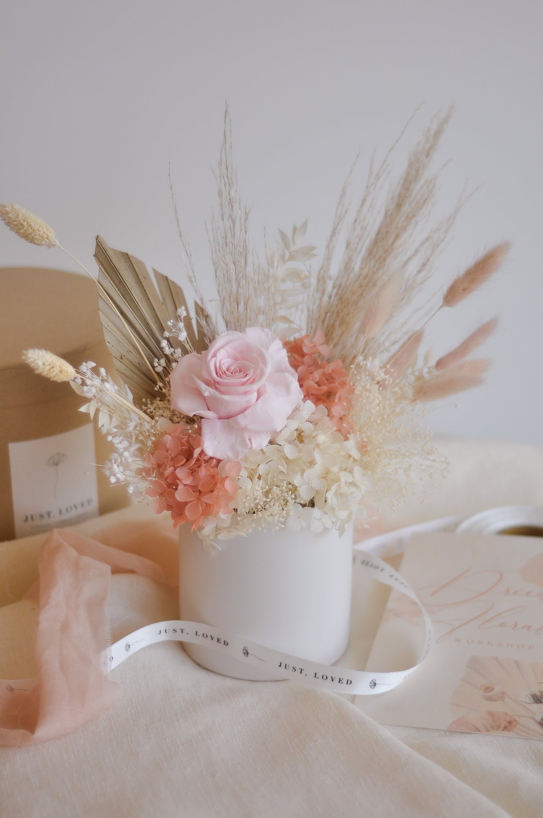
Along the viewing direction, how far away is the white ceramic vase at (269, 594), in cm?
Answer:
57.8 centimetres.
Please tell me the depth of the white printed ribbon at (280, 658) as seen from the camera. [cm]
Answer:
57.9 centimetres.
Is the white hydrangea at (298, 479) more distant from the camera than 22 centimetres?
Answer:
Yes.
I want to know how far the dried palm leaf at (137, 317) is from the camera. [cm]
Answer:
59.2 centimetres.
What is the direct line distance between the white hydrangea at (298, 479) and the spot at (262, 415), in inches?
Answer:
1.7 inches.
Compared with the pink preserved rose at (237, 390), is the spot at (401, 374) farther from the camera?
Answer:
Yes.
